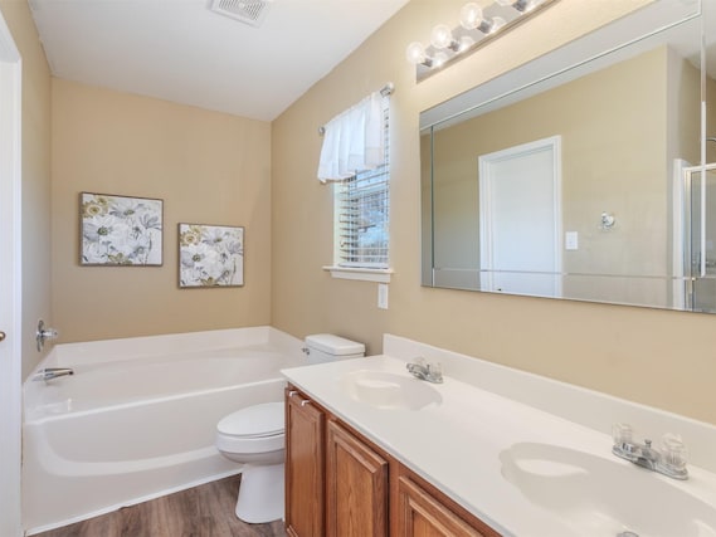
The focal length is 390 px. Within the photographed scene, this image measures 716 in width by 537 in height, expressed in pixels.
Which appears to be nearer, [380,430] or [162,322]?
[380,430]

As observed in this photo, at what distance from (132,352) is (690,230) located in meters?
3.27

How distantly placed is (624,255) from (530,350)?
0.42 meters

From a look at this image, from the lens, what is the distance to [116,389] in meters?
2.68

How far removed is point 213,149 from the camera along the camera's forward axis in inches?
128

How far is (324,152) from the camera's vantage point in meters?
2.41

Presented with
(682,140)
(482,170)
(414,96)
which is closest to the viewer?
(682,140)

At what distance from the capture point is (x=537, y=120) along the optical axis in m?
1.29

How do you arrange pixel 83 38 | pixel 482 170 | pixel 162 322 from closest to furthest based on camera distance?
pixel 482 170 → pixel 83 38 → pixel 162 322

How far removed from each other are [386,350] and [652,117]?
1.38 meters

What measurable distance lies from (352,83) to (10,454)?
2.43 meters

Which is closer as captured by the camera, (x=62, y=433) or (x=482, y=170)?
(x=482, y=170)

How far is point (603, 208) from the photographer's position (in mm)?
1097

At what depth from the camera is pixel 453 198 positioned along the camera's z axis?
5.32 feet

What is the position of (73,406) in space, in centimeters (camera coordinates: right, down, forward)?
(-150, 73, 211)

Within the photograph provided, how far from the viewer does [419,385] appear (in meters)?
1.53

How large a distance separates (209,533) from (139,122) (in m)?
2.74

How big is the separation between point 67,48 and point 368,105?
1.81 meters

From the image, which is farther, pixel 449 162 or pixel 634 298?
pixel 449 162

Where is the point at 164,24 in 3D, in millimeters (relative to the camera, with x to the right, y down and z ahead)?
(-1000, -1265, 2063)

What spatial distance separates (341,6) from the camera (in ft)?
6.14

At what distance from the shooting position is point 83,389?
8.37 ft

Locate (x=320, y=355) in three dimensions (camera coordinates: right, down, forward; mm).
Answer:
(-204, 479, 2164)
